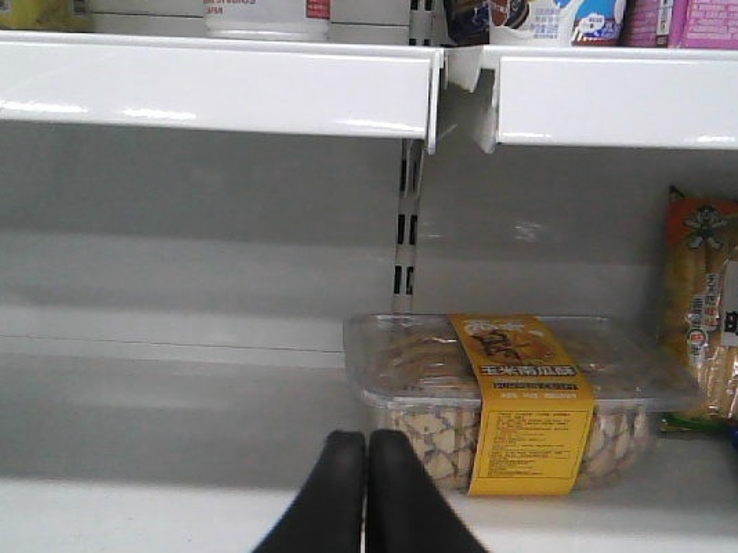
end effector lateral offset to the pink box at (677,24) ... right 14cm
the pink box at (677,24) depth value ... 31cm
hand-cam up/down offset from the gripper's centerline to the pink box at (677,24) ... up 8cm
